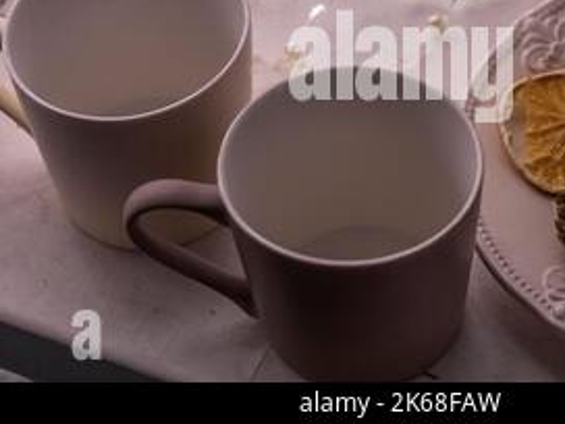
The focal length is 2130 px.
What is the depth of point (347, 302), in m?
0.69
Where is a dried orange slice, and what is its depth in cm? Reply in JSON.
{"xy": [561, 123], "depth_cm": 77.8}
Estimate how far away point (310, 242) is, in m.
0.77
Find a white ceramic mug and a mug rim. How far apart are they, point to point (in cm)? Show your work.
White ceramic mug: at (337, 227), depth ≈ 76.7 cm
Mug rim: at (358, 260), depth ≈ 72.2 cm
Gap in the image plane ≈ 1.2 cm
Depth gap = 76.7 - 72.2 = 4.5 cm
Distance = √(gap in the image plane² + depth gap²) = √(1.2² + 4.5²) = 4.7 cm
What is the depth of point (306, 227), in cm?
76.3
